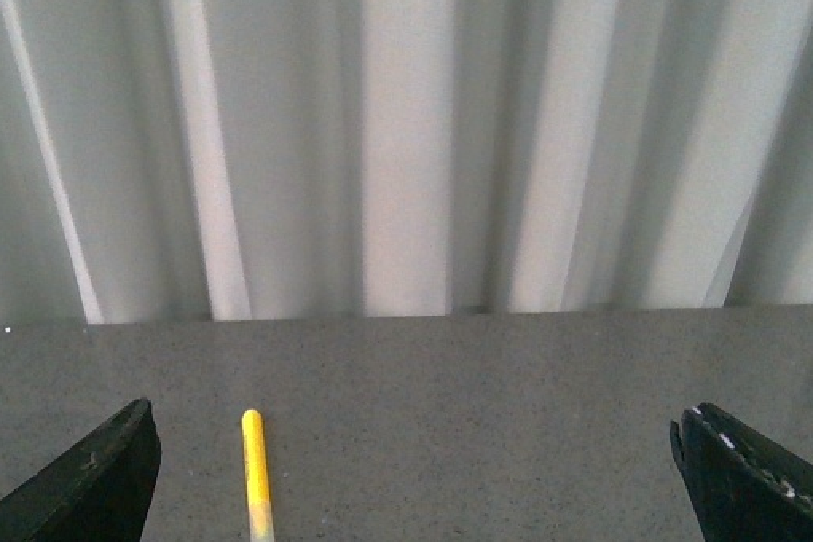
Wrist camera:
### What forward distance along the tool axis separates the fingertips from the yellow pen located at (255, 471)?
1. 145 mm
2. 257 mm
2.

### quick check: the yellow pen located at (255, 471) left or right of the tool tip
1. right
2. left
2.

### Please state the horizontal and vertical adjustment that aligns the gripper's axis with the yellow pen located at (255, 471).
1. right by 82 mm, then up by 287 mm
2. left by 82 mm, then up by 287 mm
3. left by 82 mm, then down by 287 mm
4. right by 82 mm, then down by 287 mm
3.

